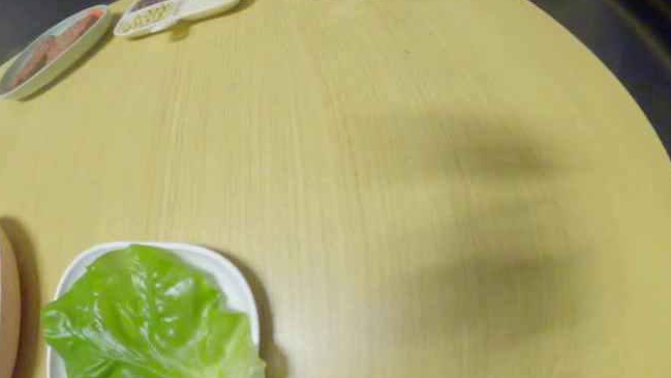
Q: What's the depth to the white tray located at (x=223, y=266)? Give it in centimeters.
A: 15 centimeters
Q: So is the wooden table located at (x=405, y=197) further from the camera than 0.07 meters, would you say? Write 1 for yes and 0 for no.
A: 1
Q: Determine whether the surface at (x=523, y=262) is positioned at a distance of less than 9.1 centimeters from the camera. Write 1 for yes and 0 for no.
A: 0
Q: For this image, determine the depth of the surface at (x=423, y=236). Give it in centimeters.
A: 17 centimeters
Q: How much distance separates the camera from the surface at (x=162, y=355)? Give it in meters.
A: 0.13 meters
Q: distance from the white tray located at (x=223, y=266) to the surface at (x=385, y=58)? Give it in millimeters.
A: 204 millimeters
